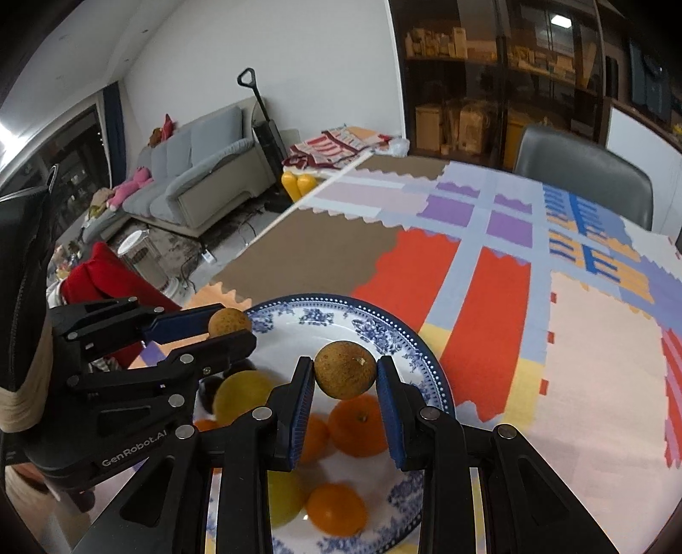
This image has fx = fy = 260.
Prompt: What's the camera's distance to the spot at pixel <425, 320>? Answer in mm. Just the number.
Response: 211

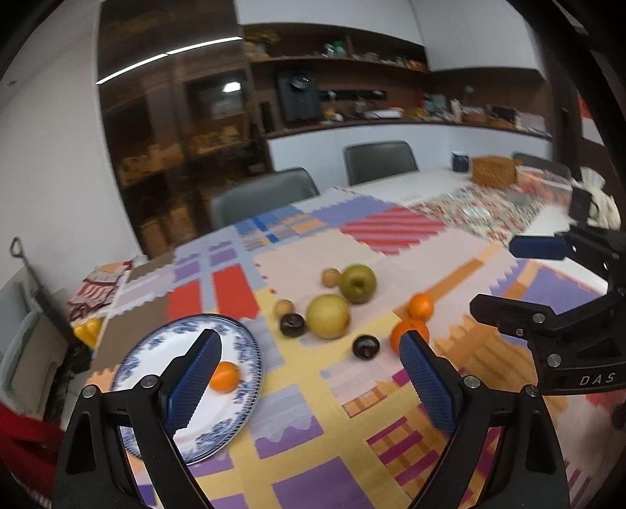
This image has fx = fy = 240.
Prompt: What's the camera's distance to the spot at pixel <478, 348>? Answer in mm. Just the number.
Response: 197

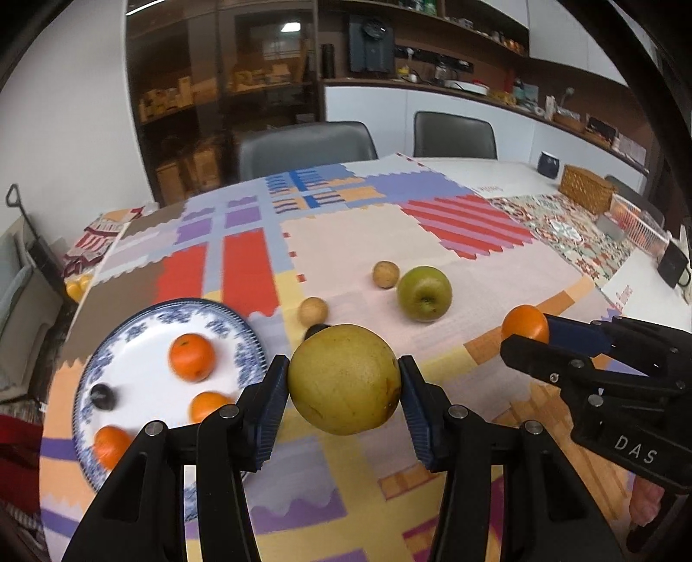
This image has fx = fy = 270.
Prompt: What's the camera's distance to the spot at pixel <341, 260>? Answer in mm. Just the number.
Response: 304

